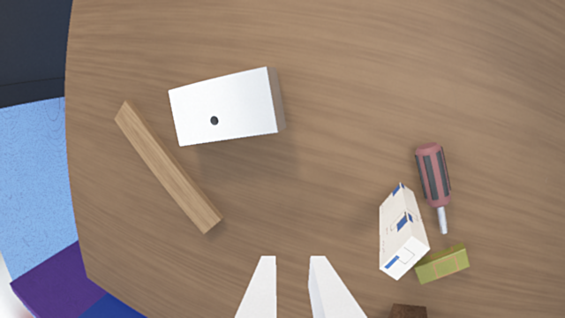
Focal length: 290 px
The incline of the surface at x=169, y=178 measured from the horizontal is 0°.
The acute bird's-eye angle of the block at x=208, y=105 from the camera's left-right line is 10°.
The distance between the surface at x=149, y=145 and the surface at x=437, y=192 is 31.0 cm.
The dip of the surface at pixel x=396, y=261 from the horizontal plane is 1°.
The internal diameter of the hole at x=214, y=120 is 1.0 cm.
